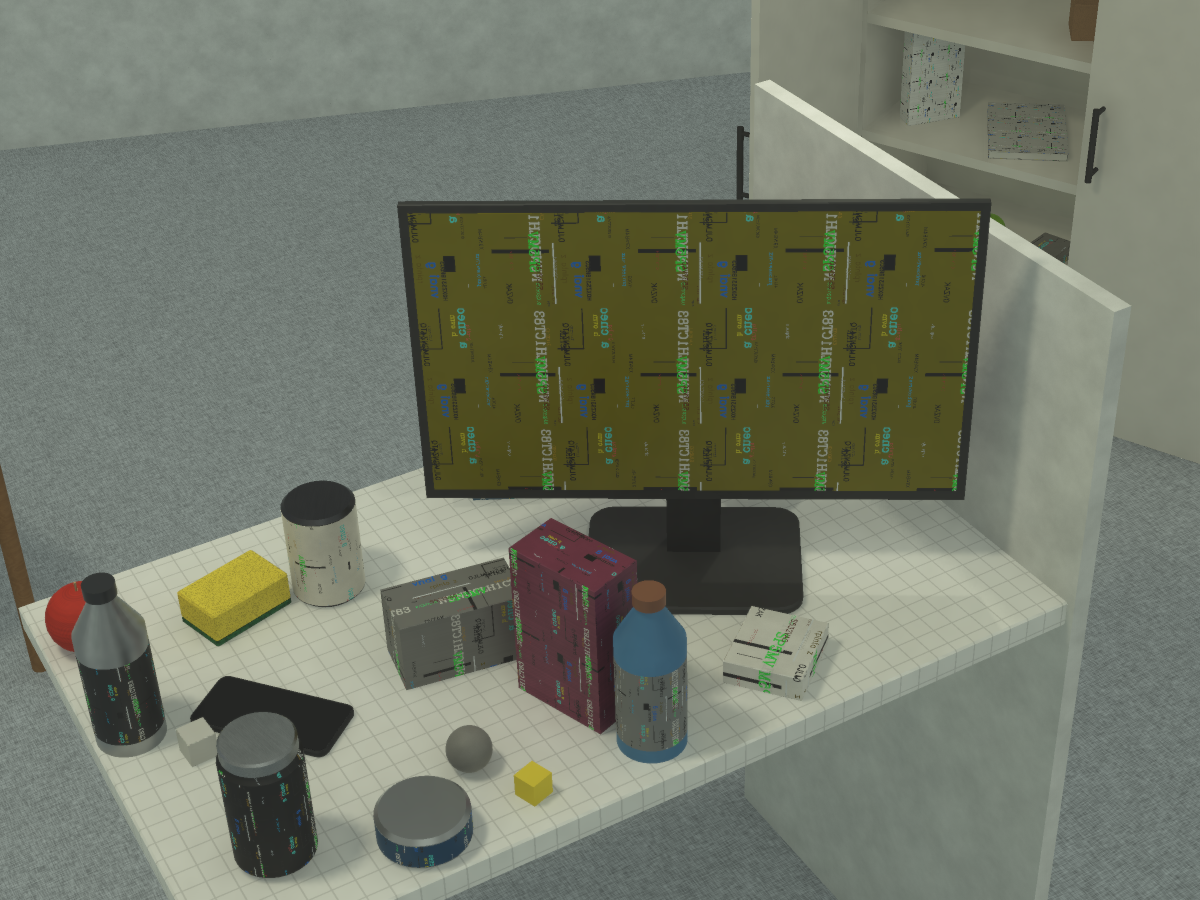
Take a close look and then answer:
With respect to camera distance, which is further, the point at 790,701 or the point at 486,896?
the point at 486,896

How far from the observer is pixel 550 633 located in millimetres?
1825

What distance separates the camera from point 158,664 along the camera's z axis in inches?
76.74

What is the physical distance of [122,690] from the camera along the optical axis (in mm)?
1798

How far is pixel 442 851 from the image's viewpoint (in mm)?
1708

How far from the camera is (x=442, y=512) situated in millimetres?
2138

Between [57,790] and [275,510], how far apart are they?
2.300 feet

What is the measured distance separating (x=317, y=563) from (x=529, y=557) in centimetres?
28.4

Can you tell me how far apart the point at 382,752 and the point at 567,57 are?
3.112 metres

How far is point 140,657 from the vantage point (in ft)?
5.891

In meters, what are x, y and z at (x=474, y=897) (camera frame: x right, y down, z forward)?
(-0.169, 0.601, 2.682)

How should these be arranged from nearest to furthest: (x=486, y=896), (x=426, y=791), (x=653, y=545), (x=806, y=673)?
1. (x=426, y=791)
2. (x=806, y=673)
3. (x=653, y=545)
4. (x=486, y=896)

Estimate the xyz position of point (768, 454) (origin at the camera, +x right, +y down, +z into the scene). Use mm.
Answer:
(166, 4, 1965)

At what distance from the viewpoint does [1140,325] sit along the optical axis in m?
3.366

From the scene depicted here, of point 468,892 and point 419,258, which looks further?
point 468,892

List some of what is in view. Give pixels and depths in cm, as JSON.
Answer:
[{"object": "bottle", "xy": [650, 678], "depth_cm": 175.6}, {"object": "phone", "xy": [300, 708], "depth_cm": 187.8}]

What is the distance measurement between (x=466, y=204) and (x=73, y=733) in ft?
4.835

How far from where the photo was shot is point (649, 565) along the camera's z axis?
2036mm
